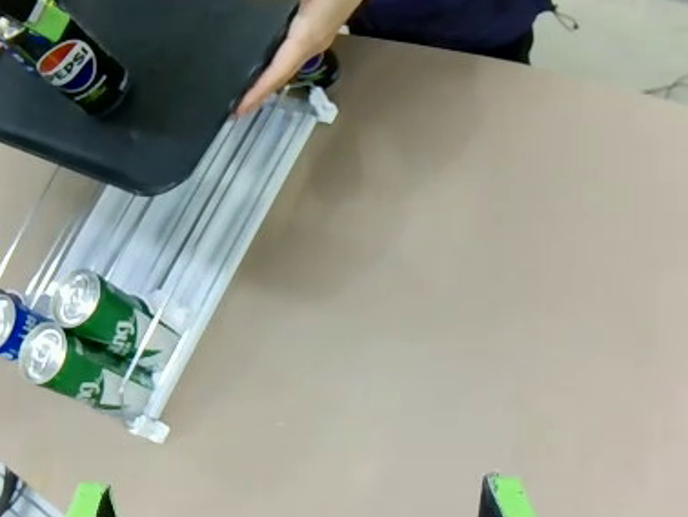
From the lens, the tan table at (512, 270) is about 0.55 metres away.
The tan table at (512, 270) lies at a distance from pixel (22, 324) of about 0.42 metres.
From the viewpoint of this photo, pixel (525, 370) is 0.51 metres away.
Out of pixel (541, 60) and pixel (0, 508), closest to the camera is pixel (0, 508).
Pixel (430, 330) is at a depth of 0.55 metres.
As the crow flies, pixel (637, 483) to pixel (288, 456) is 0.29 metres.
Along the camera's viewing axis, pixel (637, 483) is 0.45 metres out.
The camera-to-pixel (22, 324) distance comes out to 0.52 metres.
